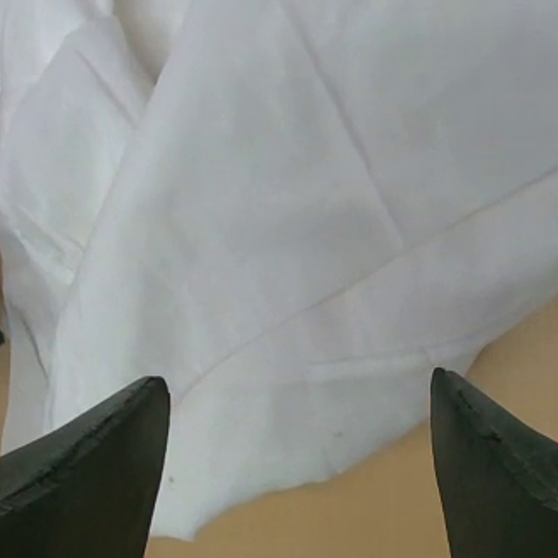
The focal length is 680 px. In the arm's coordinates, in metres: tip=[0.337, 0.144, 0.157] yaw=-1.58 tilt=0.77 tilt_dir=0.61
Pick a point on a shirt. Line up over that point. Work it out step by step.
Shirt: at (370, 145)
Spot straight below the gripper: (474, 272)
Error right in the picture ≈ -0.025 m
Error up in the picture ≈ 0.049 m
Picture right, in the arm's axes = (cos(yaw), sin(yaw)) = (cos(-1.58), sin(-1.58)) = (-0.009, -1.000)
Picture up, in the arm's axes = (-sin(yaw), cos(yaw)) = (1.000, -0.009)
Move = error right × picture right + error up × picture up = -0.025 × (-0.009, -1.000) + 0.049 × (1.000, -0.009) = (0.049, 0.025) m
Goal = tip + move = (0.337, 0.144) + (0.049, 0.025) = (0.386, 0.169) m
Distance to move = √(0.049² + 0.025²) = 0.055 m
Already lined up (within 0.02 m)? 0.055 ≥ 0.02, so no
